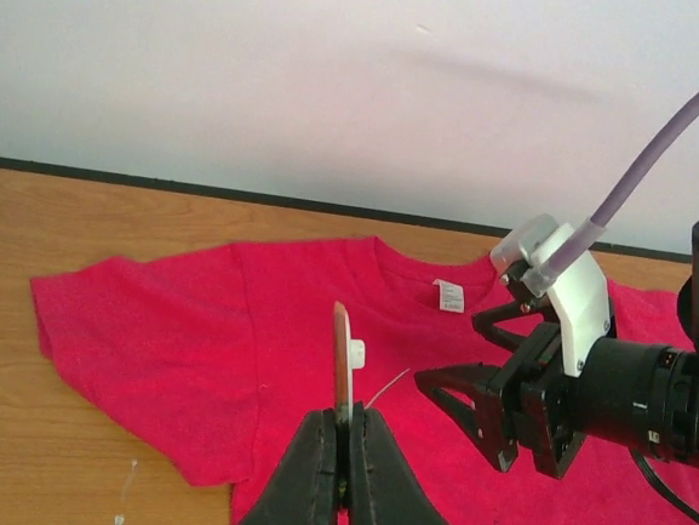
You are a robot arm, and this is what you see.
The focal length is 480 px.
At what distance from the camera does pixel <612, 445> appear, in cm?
41 centimeters
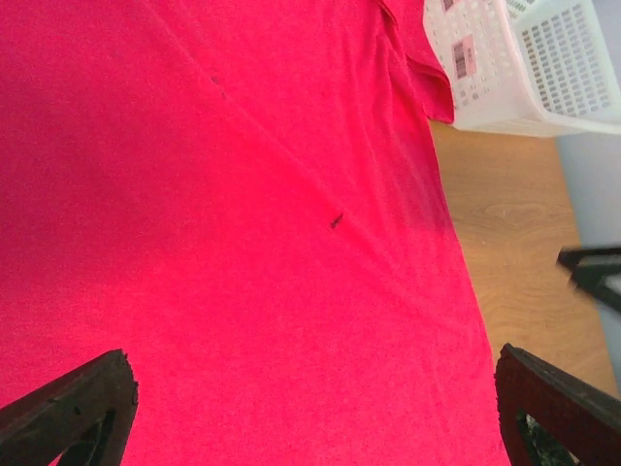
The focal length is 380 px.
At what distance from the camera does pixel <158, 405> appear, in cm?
20 centimeters
